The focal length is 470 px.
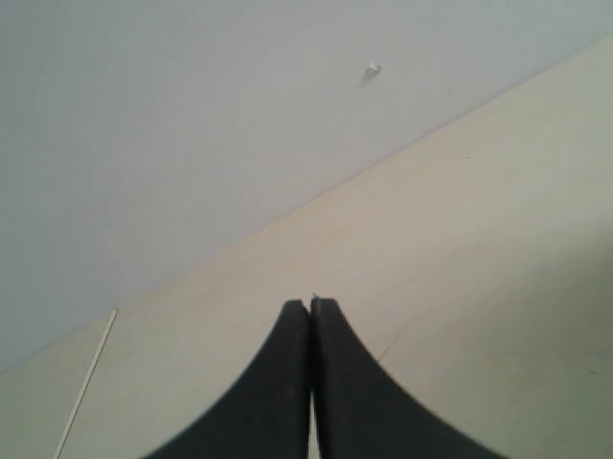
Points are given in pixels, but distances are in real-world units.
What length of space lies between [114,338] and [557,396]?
1.869 feet

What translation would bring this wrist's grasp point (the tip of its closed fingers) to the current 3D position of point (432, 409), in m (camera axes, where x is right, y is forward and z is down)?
(0.087, 0.211, 0.108)

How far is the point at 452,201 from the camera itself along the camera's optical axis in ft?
1.75

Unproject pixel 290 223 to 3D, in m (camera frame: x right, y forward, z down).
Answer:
(-0.021, 0.698, 0.022)

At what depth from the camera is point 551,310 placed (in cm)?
35.1

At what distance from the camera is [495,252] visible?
430mm

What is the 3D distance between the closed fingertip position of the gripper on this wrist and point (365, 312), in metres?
0.34

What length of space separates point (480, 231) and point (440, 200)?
91 millimetres

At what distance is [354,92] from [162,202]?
319 millimetres

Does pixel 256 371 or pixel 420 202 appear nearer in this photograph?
pixel 256 371

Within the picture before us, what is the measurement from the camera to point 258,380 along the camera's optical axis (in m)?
0.08

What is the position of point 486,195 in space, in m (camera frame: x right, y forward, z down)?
(0.196, 0.512, -0.014)

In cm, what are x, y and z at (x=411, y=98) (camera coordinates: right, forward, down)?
(15.3, 67.9, -15.7)

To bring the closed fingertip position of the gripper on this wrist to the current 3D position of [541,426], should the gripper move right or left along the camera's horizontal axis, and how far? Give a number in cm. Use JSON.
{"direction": "right", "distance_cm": 14.0}

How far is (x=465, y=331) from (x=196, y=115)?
1.449ft

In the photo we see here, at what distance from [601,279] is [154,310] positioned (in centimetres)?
55.5

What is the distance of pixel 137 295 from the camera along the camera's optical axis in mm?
752

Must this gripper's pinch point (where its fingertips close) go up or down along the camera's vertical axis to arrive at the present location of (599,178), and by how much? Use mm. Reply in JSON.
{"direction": "up", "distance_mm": 60}

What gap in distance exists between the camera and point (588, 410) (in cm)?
28.0

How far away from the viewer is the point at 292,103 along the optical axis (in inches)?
25.71

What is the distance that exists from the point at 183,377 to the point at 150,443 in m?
0.07

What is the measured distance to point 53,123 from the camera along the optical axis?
24.23 inches

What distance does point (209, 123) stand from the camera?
647 millimetres

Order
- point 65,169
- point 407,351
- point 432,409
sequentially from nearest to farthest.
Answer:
point 432,409 → point 407,351 → point 65,169

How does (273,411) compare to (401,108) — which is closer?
(273,411)

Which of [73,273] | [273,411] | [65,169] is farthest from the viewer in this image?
[73,273]

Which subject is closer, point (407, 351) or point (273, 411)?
point (273, 411)
